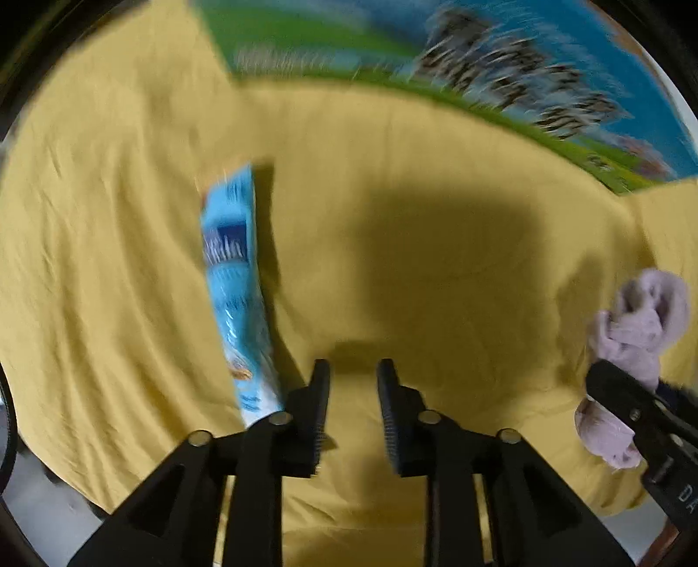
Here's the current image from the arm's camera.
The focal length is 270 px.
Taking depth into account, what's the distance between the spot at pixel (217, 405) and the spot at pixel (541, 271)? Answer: 8.4 inches
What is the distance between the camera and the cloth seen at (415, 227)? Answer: 5.2 inches
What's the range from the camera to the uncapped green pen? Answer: I don't see an uncapped green pen.
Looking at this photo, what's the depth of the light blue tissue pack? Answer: 4.2 inches
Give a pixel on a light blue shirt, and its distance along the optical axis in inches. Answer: This photo doesn't show any light blue shirt.
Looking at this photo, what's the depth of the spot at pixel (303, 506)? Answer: 5.5 inches
